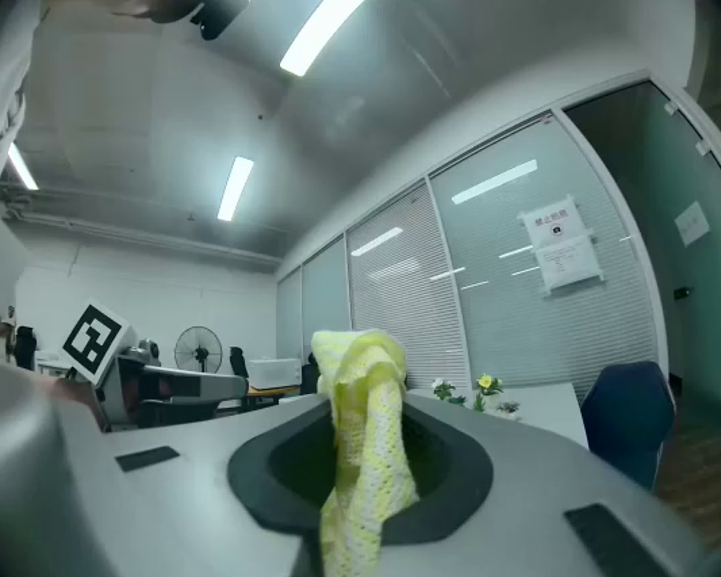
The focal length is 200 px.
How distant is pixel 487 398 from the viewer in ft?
2.53

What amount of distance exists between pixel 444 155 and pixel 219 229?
367.1 cm

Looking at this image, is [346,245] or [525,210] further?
[346,245]

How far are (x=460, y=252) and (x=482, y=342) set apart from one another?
2.055 feet

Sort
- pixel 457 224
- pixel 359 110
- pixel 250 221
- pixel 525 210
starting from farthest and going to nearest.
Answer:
pixel 250 221 > pixel 359 110 > pixel 457 224 > pixel 525 210

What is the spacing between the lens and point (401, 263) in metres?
1.74

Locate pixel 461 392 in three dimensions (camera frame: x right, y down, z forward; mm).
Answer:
(636, 650, 1122)

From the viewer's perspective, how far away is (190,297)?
2989 mm

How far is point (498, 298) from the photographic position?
1121 mm

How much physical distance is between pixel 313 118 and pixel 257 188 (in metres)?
1.32

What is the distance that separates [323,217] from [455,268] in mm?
2168

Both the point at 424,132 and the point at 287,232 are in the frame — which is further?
the point at 287,232

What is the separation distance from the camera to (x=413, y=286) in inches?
63.67

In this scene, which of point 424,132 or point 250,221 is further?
point 250,221

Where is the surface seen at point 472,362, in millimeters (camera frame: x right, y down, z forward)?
(726, 477, 1179)

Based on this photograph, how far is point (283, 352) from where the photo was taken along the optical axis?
341.5cm

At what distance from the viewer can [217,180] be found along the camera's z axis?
8.100 feet

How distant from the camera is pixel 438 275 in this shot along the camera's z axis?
1.45m

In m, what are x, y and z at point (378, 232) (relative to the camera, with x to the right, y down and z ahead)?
(0.178, -0.571, 2.026)

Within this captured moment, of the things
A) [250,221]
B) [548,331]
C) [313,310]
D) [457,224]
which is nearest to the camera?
[548,331]

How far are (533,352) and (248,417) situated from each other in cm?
136.9

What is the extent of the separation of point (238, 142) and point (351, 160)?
1505 millimetres

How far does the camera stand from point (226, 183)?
6.713 ft
